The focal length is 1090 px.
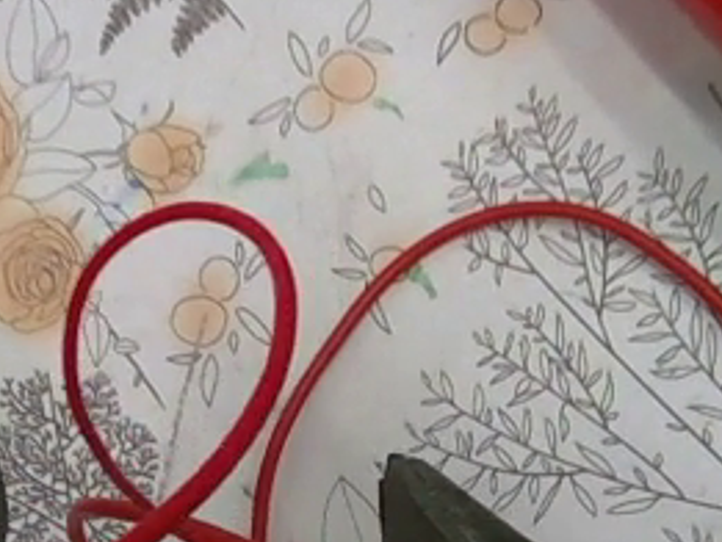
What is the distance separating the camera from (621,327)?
8.35 inches

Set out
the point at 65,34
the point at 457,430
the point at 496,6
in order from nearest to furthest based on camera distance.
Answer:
the point at 457,430 < the point at 496,6 < the point at 65,34

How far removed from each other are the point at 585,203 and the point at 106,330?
10.3cm

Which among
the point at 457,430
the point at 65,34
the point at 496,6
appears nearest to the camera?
the point at 457,430

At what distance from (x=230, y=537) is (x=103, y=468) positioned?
33mm

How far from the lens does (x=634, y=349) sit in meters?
0.21

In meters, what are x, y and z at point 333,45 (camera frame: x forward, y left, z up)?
(0.240, 0.007, 0.048)

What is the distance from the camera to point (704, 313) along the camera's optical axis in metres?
0.21

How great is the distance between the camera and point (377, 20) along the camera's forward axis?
0.24 meters

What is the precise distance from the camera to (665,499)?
20.2 cm

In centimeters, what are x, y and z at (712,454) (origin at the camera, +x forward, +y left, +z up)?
(20.3, -6.2, -3.3)

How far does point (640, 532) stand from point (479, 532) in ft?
0.32

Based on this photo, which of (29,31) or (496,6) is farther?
(29,31)

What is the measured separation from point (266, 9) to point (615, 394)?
11.2 cm

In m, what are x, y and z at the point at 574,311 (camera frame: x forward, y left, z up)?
(0.215, -0.040, -0.008)

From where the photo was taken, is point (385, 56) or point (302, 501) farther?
point (385, 56)

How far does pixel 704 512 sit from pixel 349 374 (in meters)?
0.07

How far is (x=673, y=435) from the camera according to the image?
0.20m

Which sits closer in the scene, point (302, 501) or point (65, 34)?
point (302, 501)

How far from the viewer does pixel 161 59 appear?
0.25 metres

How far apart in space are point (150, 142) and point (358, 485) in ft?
0.30

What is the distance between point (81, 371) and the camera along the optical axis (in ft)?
0.76

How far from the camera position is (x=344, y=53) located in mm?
239
